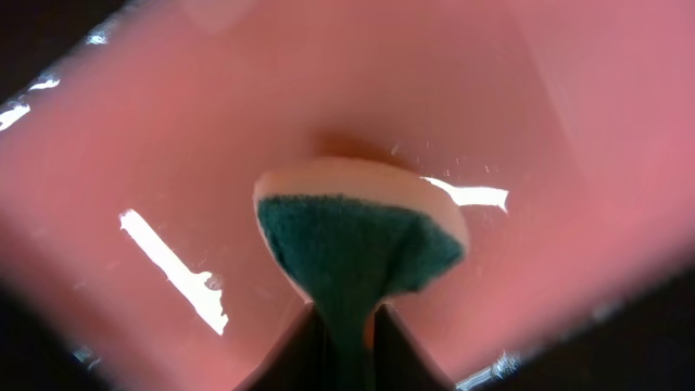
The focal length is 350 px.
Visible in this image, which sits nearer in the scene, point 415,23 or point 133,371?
point 415,23

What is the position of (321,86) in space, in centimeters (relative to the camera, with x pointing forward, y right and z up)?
(11.1, -0.8, 3.5)

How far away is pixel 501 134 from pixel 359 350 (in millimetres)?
82

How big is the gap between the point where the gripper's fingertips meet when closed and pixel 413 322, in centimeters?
4.7

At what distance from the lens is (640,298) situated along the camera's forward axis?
0.13m

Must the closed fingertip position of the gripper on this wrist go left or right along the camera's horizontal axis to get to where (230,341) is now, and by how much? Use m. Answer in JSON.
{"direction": "left", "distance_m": 0.043}

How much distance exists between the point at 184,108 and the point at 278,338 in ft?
0.29

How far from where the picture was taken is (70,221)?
0.12m

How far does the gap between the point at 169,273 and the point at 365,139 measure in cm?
8.3

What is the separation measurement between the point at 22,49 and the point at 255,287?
0.10 metres

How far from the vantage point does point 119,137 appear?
0.11 metres

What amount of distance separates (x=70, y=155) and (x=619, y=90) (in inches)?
7.06

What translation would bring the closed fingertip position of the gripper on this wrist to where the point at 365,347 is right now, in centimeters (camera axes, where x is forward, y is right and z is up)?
(-1.8, 0.5, 0.1)

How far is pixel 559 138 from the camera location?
0.384 ft

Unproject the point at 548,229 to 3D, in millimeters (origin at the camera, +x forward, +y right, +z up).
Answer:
(125, 71, -12)

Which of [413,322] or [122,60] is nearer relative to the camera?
[122,60]

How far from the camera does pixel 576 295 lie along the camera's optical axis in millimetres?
132

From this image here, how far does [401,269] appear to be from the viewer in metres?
0.08

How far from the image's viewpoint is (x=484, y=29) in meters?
0.11

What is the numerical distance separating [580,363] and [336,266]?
10.3 centimetres

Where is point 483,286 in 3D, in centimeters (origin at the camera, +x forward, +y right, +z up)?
(13.0, 5.0, -3.3)

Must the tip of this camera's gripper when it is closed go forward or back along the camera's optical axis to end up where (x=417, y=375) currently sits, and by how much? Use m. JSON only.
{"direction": "back", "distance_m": 0.036}

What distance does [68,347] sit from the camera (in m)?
0.12

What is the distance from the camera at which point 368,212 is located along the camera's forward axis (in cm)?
8.1
